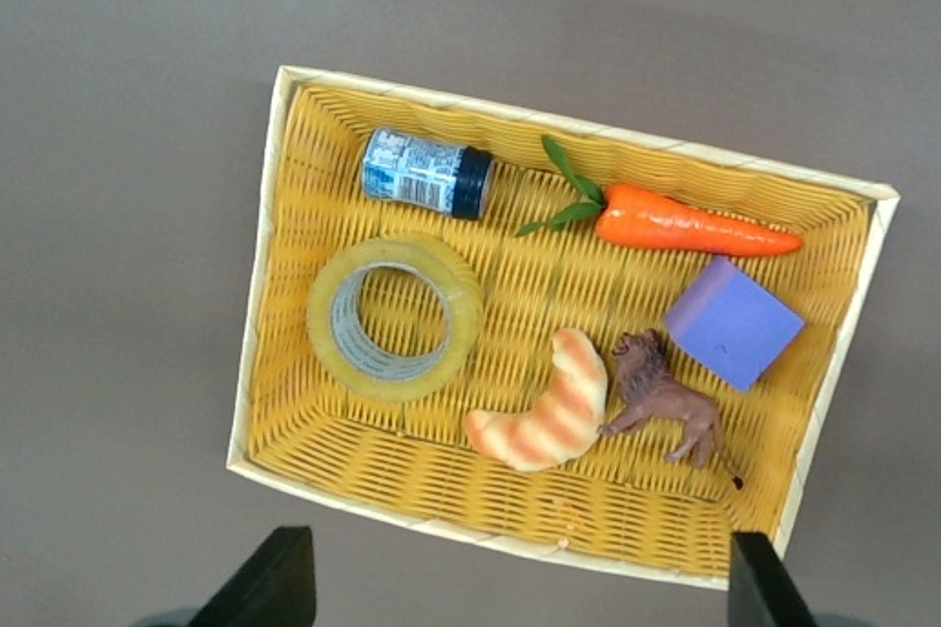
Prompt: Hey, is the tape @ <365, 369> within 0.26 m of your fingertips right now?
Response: no

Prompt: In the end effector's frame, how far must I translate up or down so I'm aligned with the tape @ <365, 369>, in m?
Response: The up/down offset of the tape @ <365, 369> from the tool axis, in the gripper's frame, is 0.030 m down.

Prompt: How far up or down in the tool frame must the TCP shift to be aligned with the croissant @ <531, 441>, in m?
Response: The TCP, moving up or down in gripper coordinates to center on the croissant @ <531, 441>, needs to go 0.086 m down.

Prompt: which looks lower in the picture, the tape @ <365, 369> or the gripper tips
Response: In the picture, the gripper tips appear lower than the tape @ <365, 369>.

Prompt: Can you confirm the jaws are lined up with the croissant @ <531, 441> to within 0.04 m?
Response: no

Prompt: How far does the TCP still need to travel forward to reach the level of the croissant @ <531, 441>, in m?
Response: Ignoring sideways offset, the croissant @ <531, 441> is ahead of the fingertips along the gripper's axis by 0.329 m.

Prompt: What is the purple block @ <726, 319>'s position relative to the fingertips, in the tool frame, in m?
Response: For the tool tip to get to the purple block @ <726, 319>, move it 0.110 m right, 0.008 m up and 0.287 m forward.

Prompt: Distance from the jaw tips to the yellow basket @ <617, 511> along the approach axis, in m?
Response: The approach-axis offset between the TCP and the yellow basket @ <617, 511> is 0.339 m.

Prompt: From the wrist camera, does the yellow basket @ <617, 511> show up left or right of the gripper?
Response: To grasp the yellow basket @ <617, 511>, the jaws have to slide right.

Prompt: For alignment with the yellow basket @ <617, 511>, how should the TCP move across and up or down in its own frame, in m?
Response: Aligning the claw with the yellow basket @ <617, 511> in the tool frame takes 0.045 m right and 0.142 m down.

